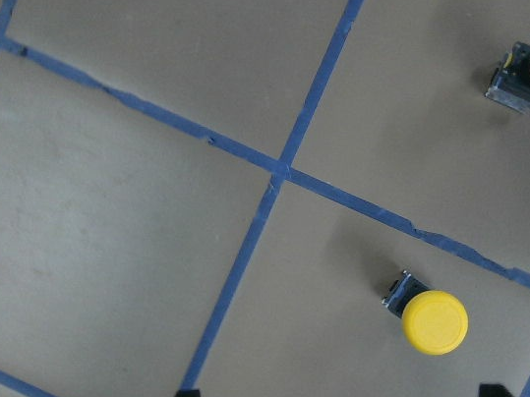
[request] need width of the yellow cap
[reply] About 39 mm.
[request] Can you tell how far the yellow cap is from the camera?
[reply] I'd estimate 277 mm.
